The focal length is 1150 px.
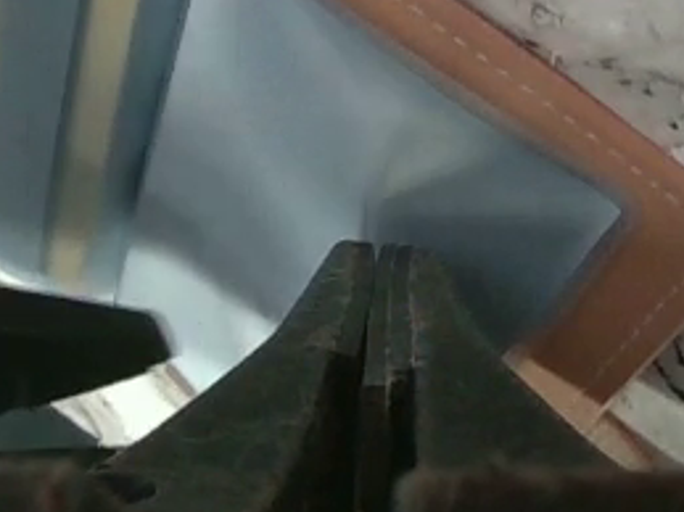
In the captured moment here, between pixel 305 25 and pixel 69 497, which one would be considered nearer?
pixel 69 497

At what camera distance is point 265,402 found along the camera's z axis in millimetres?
92

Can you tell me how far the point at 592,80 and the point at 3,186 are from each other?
10.4 centimetres

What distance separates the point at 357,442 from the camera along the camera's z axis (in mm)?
91

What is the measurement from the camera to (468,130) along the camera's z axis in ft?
0.44

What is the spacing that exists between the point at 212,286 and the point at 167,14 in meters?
0.05

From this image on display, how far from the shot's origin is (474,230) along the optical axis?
140 millimetres

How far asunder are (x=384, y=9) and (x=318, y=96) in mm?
18

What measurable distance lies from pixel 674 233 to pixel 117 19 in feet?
0.26

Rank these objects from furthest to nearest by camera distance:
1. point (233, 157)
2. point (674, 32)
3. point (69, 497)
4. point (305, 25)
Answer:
point (233, 157), point (305, 25), point (674, 32), point (69, 497)

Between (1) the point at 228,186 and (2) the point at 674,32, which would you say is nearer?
(2) the point at 674,32

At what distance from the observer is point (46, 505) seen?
35mm

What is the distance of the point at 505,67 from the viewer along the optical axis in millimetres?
126

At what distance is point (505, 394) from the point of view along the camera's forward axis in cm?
9.3

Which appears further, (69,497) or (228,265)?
(228,265)

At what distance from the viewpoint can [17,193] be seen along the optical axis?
18.7 cm

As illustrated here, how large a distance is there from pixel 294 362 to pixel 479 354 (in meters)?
0.02

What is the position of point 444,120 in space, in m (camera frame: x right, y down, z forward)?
(0.012, -0.016, 0.134)

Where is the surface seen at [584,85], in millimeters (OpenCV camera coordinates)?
(27, -19, 122)

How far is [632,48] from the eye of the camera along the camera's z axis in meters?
0.12

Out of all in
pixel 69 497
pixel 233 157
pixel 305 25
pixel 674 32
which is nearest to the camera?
pixel 69 497

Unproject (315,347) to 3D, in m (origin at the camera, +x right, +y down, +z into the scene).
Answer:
(-0.002, 0.008, 0.105)
